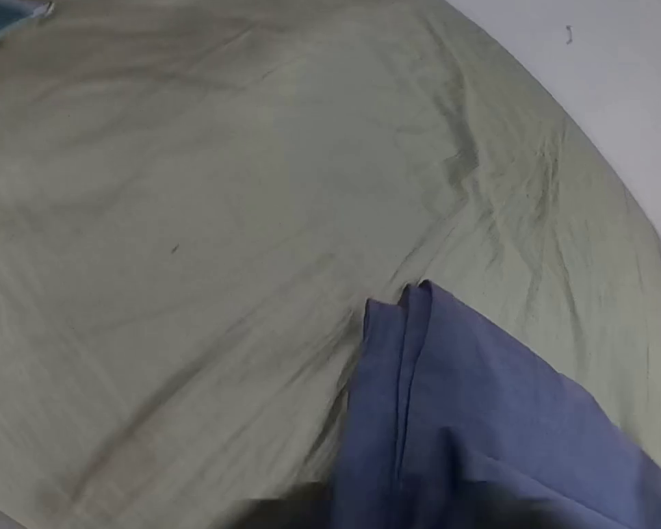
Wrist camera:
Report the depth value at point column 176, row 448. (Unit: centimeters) The camera is separated from point column 176, row 448 by 12.7 centimeters.
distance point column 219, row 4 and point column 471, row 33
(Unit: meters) Point column 219, row 4 and point column 471, row 33 are 0.663 meters apart.
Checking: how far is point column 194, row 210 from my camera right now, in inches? Looking through the camera, point column 194, row 210 is about 7.4 inches away.
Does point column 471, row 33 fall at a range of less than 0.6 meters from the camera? no
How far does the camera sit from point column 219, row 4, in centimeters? Relative to the camera, point column 219, row 4 sits at a depth of 30.5 centimeters.
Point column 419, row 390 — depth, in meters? Along the camera's viewing axis, point column 419, row 390 is 0.163 meters out.
